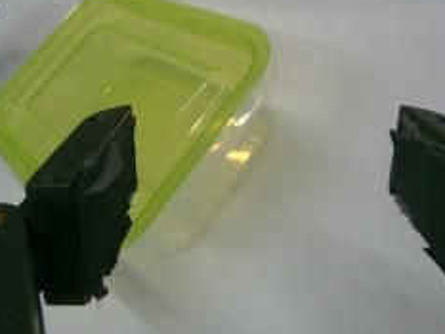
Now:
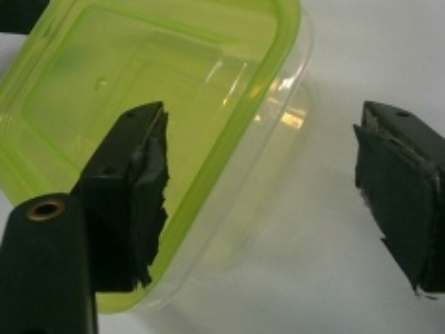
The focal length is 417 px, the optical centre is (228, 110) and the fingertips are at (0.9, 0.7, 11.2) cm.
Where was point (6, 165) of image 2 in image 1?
[10, 144]
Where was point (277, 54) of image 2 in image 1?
[247, 85]
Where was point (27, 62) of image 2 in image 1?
[37, 64]
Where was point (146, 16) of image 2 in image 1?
[150, 41]
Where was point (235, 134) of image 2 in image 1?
[205, 144]
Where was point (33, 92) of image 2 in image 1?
[41, 89]
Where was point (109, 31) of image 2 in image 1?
[115, 48]
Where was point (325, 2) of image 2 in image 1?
[290, 51]
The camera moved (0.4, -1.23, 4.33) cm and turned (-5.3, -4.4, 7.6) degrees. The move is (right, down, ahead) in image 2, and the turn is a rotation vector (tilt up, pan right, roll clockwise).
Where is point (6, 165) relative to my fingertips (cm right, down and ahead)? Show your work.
Match in image 1: (10, 144)
Lens distortion: small
Without the rotation = (10, 144) rotated by (5.3, 4.4, -7.6) degrees = (54, 130)
Parallax in x = 54 - 6 = 48 px
Pixels from centre = 54 - 228 = -174 px
Depth = (focal length × move right - pixels from centre × move ahead) / parallax = (417 × 0.4 - (-174) × 4.33) / 48 = (166.8 - (-753.42)) / 48 = 920.22 / 48 = 19.2 cm
Right of the camera = (x - centre x) × depth / focal length = (6 - 228) × 19.2 / 417 = -10.2 cm
Down from the camera = (y - centre y) × depth / focal length = (165 - 110) × 19.2 / 417 = 2.5 cm
Offset = (right, down, depth) - fingertips = (-10.2, 2.5, 19.2) - (0.9, 0.7, 11.2) = (-11.1, 1.8, 8.0) cm
If I closed now, would that point be between the fingertips? no
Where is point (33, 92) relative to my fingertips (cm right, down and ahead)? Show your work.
Match in image 1: (41, 89)
Lens distortion: small
Without the rotation = (41, 89) rotated by (5.3, 4.4, -7.6) degrees = (74, 74)
Parallax in x = 74 - 33 = 41 px
Pixels from centre = 74 - 228 = -154 px
Depth = (focal length × move right - pixels from centre × move ahead) / parallax = (417 × 0.4 - (-154) × 4.33) / 41 = (166.8 - (-666.82)) / 41 = 833.62 / 41 = 20.3 cm
Right of the camera = (x - centre x) × depth / focal length = (33 - 228) × 20.3 / 417 = -9.5 cm
Down from the camera = (y - centre y) × depth / focal length = (92 - 110) × 20.3 / 417 = -0.9 cm
Offset = (right, down, depth) - fingertips = (-9.5, -0.9, 20.3) - (0.9, 0.7, 11.2) = (-10.4, -1.6, 9.1) cm
If I closed now, would that point be between the fingertips? no
